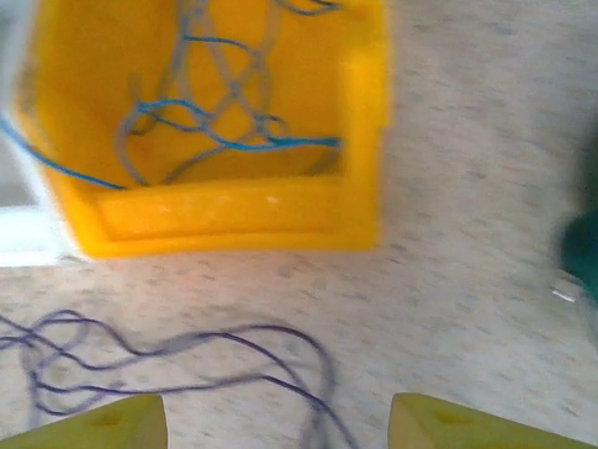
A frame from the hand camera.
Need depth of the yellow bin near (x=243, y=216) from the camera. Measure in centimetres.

~17.2 centimetres

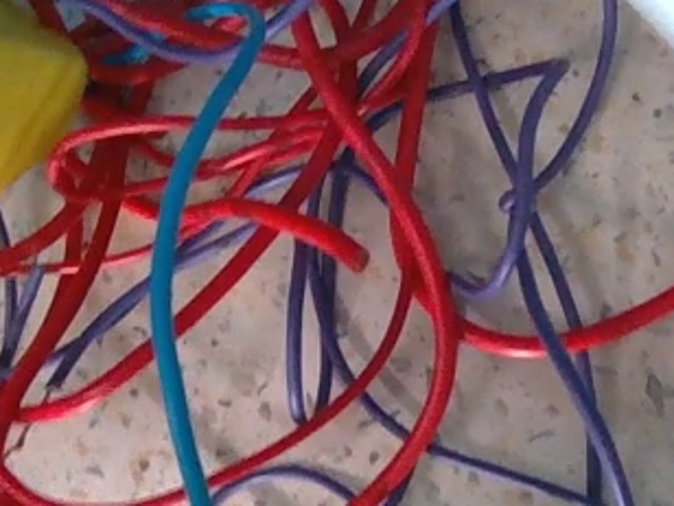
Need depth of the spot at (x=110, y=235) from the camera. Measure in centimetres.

~14.0 centimetres

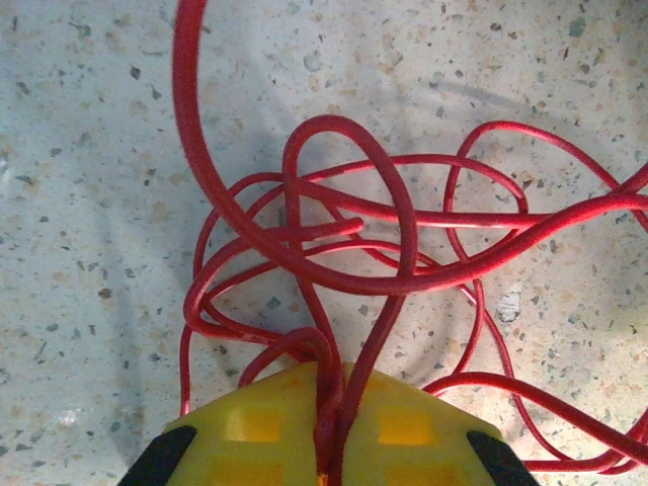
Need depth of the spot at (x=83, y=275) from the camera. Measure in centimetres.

~8.1 centimetres

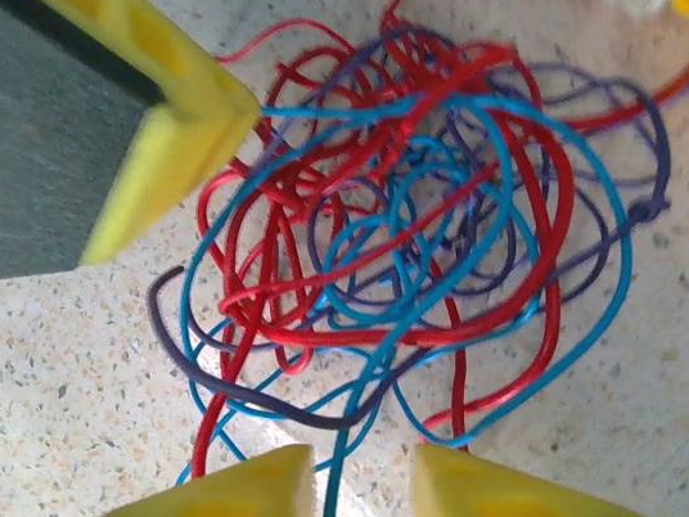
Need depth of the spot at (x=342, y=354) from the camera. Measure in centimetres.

~15.2 centimetres

